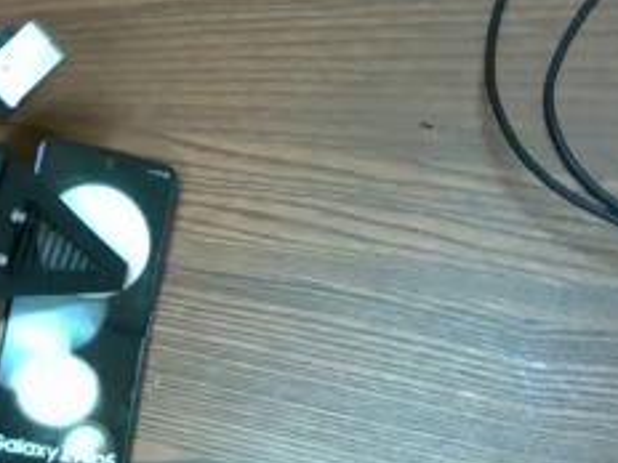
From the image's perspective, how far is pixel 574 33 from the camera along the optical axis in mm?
458

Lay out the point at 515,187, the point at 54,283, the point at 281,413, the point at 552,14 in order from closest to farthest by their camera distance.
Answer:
the point at 54,283
the point at 281,413
the point at 515,187
the point at 552,14

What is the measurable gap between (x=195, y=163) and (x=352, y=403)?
14.7 cm

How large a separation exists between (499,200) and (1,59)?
0.243 m

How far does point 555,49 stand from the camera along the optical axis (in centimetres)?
45.6

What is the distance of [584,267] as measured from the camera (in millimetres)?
418

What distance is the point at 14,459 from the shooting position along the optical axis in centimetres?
39.3

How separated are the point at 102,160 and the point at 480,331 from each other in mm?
202

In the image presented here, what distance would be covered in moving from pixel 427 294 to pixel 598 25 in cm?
16.4

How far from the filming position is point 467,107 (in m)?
0.450

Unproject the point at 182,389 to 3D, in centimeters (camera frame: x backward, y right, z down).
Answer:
(-41.3, -6.2, 7.6)

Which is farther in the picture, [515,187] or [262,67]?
[262,67]

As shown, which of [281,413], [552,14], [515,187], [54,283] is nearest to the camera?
[54,283]

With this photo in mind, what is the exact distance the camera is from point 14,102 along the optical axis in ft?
1.234

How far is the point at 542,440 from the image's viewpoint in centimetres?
39.4

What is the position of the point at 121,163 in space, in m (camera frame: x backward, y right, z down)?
(-0.437, -0.097, -0.035)

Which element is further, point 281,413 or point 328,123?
point 328,123

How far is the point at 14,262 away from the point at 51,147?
95 millimetres

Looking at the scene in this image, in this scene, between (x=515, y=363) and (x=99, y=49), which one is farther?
(x=99, y=49)

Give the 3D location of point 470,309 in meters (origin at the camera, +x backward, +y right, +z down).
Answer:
(-0.415, 0.072, 0.036)

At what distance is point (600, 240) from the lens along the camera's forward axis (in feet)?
1.385

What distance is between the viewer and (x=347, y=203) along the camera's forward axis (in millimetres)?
438

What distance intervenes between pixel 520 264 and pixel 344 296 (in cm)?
8.2
